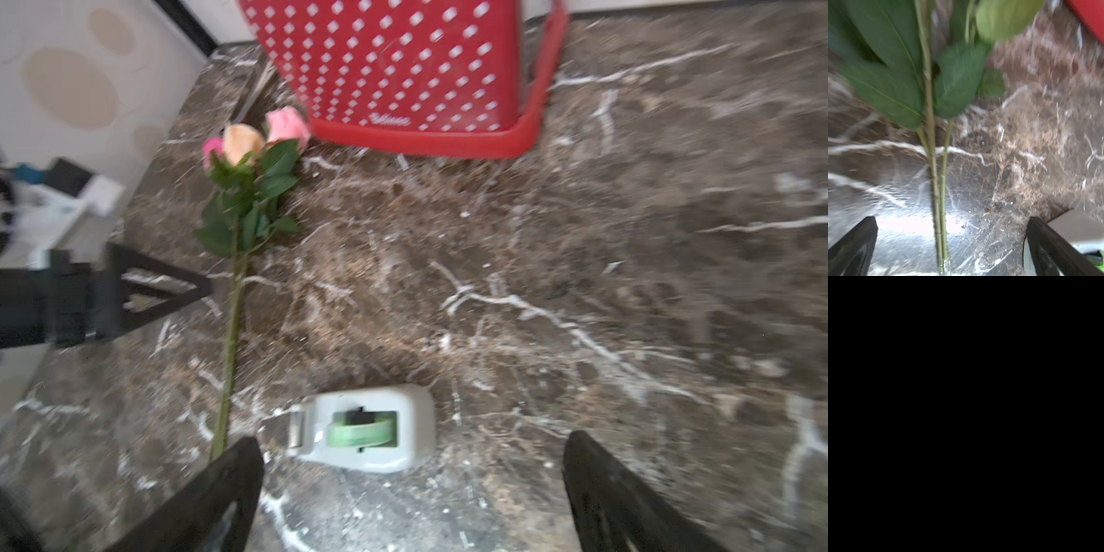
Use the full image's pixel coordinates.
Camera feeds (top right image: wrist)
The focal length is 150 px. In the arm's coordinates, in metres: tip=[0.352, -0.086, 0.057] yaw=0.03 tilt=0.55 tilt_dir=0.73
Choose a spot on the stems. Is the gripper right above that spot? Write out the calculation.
Stems: pixel (935, 191)
Spot straight below the gripper: (927, 189)
Gap right in the image ≈ 0.007 m
Gap up in the image ≈ -0.003 m
Image right, in the arm's axes = (cos(yaw), sin(yaw)) = (cos(0.03), sin(0.03)) = (1.000, 0.030)
Image up, in the arm's axes = (-sin(yaw), cos(yaw)) = (-0.030, 1.000)
Move = gap right × image right + gap up × image up = 0.007 × (1.000, 0.030) + (-0.003) × (-0.030, 1.000) = (0.007, -0.003) m
Goal = tip + move = (0.352, -0.086) + (0.007, -0.003) = (0.359, -0.089) m
Distance to move = √(0.007² + (-0.003)²) = 0.008 m
Lined up (within 0.02 m)? 0.008 < 0.02, so yes
